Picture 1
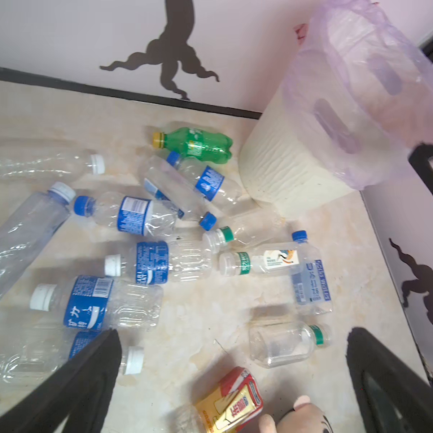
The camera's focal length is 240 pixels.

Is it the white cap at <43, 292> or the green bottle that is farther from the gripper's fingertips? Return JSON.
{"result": "green bottle"}
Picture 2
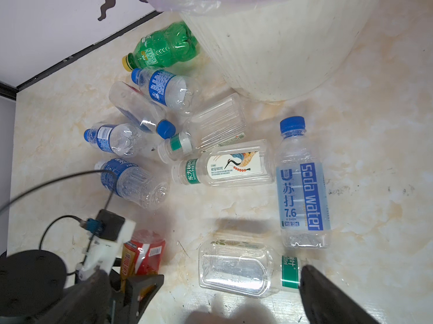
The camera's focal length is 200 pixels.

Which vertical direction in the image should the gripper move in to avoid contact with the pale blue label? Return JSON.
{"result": "down"}
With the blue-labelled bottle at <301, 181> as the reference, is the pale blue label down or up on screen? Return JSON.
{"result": "up"}
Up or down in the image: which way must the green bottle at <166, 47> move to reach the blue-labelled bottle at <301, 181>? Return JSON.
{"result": "down"}
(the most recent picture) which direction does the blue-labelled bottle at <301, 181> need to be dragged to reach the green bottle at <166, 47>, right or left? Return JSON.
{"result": "left"}
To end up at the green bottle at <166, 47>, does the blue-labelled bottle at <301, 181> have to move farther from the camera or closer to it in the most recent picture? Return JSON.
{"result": "farther"}
